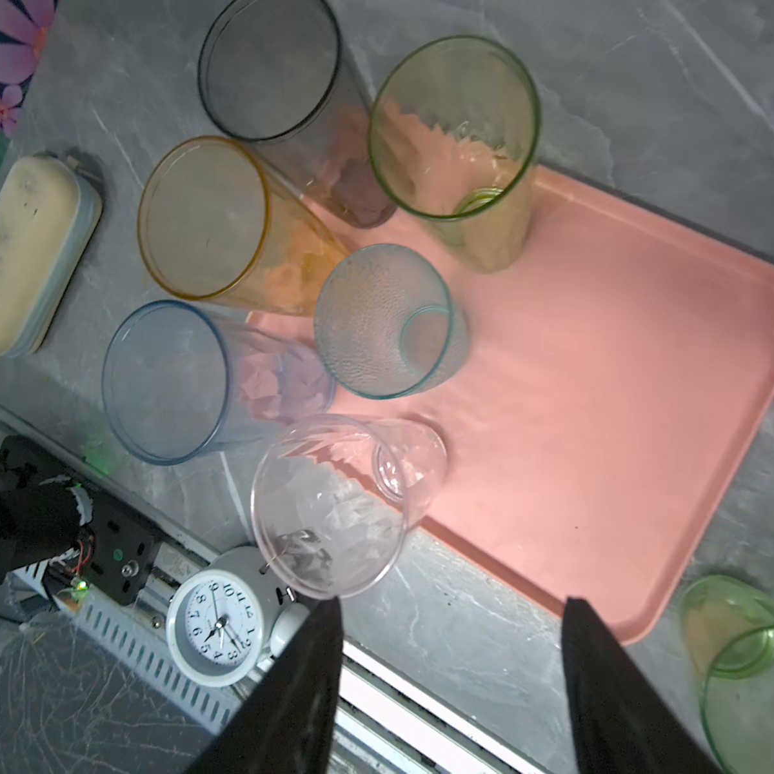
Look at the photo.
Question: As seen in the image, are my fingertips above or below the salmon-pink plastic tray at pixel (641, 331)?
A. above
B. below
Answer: B.

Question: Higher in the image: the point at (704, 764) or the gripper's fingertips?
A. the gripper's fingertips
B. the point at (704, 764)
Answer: A.

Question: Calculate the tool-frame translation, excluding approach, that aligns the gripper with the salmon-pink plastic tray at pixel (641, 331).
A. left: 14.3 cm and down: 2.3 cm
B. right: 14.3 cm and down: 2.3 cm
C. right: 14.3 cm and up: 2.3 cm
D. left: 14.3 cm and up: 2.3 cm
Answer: B.

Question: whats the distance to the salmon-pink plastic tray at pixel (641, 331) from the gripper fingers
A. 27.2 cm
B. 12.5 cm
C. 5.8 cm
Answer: A.

